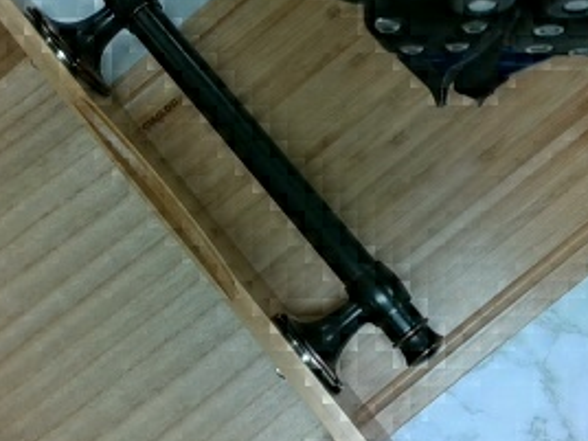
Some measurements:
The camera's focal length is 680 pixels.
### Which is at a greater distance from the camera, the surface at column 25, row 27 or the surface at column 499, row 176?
the surface at column 499, row 176

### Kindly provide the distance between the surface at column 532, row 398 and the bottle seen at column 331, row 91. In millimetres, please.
I don't see a bottle.

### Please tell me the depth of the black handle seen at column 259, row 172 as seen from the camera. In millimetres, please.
380 mm, roughly.

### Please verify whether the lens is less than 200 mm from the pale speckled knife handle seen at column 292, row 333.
I'd need a view that shows the pale speckled knife handle, and this one doesn't.

